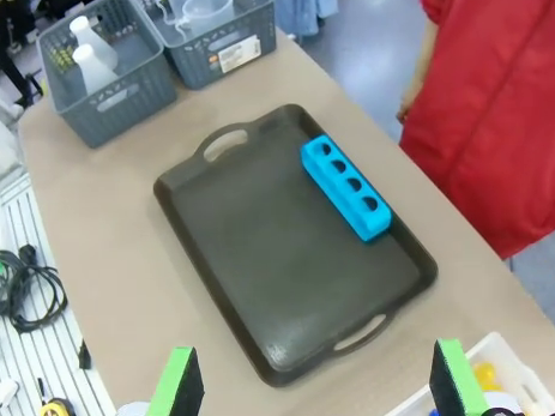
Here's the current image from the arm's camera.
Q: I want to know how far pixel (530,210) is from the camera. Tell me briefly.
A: Looks like 61.9 centimetres.
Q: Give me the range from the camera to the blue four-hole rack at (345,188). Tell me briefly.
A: That's 62.4 centimetres.
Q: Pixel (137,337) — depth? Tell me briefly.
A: It's 60.9 centimetres away.
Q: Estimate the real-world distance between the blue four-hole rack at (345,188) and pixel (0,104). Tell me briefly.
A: My estimate is 215.9 centimetres.
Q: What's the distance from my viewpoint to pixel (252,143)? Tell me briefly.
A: 73.7 centimetres from the camera.
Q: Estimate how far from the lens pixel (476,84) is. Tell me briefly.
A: Around 58.3 centimetres.
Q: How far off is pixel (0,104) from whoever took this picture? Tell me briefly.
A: 197.8 centimetres from the camera.
